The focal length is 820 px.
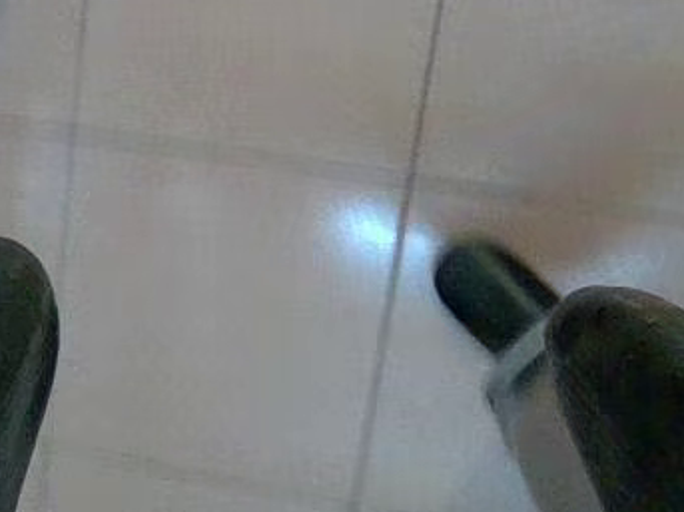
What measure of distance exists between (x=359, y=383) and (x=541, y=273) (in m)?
0.170

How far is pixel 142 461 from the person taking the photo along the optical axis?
70.3 centimetres

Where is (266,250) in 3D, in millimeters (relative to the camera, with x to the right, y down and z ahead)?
(-63, -5, 666)

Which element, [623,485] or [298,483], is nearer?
[623,485]

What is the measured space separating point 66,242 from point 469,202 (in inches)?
13.13

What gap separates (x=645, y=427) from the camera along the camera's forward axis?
0.086 metres

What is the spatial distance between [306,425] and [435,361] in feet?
0.401

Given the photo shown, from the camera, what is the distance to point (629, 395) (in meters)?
0.090

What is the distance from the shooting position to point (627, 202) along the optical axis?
2.101 ft

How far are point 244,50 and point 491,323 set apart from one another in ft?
0.937

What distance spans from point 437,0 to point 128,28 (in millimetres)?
242

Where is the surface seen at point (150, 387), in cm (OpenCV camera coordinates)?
(-16.7, 11.5, 69.1)

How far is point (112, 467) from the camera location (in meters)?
0.705

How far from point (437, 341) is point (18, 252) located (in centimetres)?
58.9

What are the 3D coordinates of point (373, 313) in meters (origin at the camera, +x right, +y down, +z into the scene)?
(0.025, 0.048, 0.670)

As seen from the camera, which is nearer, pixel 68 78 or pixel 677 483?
pixel 677 483

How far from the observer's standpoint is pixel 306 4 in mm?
632

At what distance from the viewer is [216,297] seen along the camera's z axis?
675mm

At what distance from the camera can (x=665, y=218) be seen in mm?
641

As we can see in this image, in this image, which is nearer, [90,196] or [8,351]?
[8,351]

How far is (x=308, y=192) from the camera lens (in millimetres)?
656
